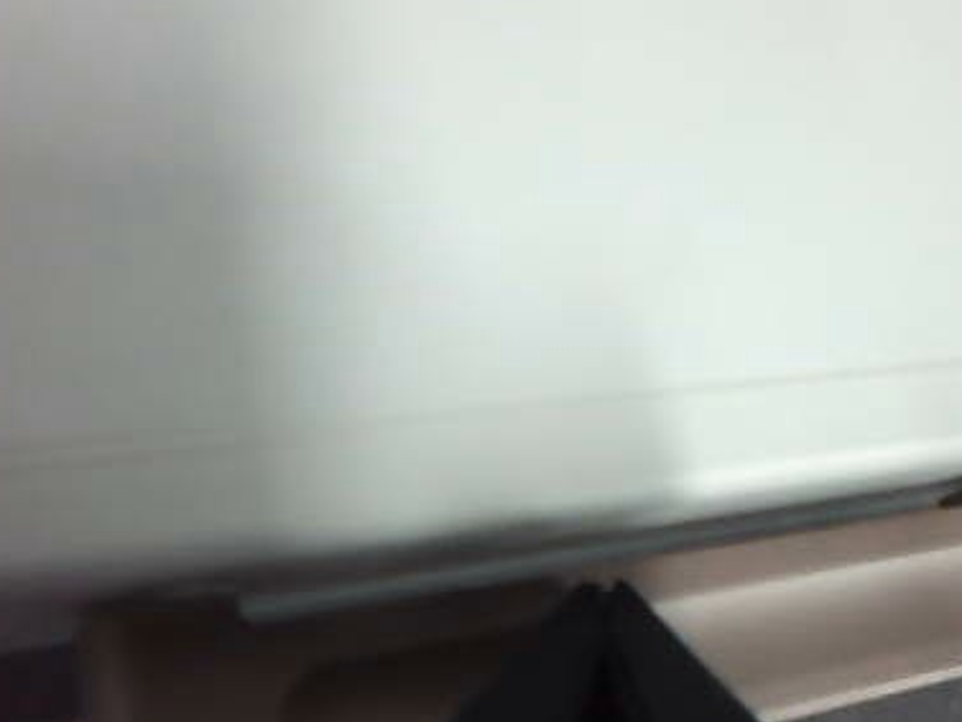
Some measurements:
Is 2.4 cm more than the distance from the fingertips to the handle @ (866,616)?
no
